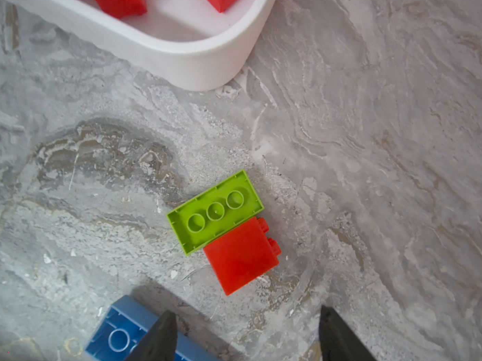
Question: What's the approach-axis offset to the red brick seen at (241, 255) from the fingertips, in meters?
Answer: Estimated 0.052 m.

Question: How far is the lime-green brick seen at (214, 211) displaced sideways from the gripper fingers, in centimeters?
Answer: About 2.0 cm left, I think.

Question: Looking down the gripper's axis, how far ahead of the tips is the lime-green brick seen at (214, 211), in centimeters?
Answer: 8.4 cm from the fingertips.

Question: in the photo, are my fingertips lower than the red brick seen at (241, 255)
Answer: Yes.

